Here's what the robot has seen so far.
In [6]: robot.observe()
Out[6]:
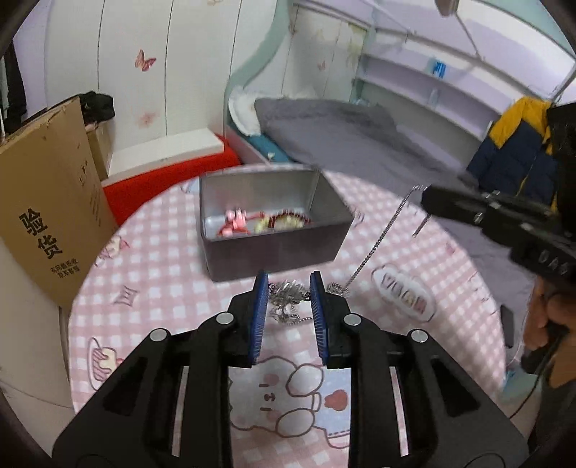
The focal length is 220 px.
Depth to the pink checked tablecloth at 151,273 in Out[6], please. 19.7 cm
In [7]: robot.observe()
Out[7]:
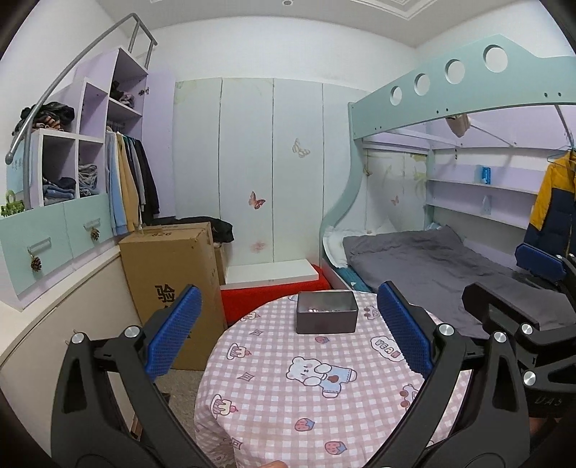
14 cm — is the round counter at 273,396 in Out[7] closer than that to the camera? no
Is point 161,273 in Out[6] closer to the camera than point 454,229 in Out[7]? yes
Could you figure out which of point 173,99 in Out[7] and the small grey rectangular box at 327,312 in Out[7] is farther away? point 173,99 in Out[7]
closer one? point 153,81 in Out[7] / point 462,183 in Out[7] point 153,81 in Out[7]
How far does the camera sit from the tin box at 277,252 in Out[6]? 20.3 cm
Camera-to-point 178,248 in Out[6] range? 22.9 cm
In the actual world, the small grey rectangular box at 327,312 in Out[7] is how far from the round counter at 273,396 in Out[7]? 22.2 cm
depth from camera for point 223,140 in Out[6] 129.5 cm
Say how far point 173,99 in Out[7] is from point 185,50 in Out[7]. 48.6 cm
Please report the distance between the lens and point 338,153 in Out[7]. 167.5 cm
